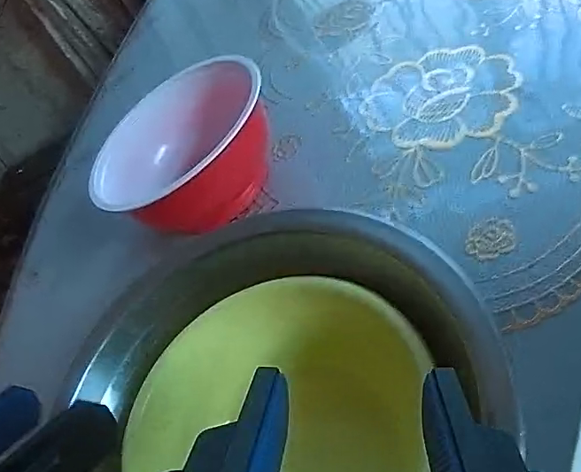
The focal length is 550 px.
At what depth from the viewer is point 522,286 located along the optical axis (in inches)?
7.66

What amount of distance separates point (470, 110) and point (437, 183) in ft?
0.17

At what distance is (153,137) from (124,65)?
27.0 centimetres

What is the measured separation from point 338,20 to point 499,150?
0.663 ft

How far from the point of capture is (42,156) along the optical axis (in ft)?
4.89

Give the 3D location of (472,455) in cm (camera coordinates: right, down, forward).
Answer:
(3.1, 3.8, 8.5)

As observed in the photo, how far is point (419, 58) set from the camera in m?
0.31

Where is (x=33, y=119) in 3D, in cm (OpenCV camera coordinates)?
(-78.1, -34.3, 148.8)

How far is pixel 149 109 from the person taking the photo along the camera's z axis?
0.33 meters

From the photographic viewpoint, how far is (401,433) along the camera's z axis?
0.18 meters

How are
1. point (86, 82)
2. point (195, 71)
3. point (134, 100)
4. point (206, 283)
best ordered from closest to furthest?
point (206, 283) → point (195, 71) → point (134, 100) → point (86, 82)

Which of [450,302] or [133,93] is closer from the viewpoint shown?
[450,302]

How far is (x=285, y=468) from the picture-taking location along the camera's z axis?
19.3 cm

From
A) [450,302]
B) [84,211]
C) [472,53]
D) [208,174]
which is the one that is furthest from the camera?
[84,211]

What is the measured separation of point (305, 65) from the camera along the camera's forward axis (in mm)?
367

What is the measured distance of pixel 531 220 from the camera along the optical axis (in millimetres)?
209

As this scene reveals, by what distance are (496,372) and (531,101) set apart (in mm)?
172

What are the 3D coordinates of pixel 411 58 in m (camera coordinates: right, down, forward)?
(0.072, -0.109, 0.316)

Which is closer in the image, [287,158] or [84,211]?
[287,158]

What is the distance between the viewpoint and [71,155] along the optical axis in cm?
48.0

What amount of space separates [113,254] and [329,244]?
203 mm

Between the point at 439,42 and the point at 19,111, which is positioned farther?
the point at 19,111

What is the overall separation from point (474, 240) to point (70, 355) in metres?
0.24
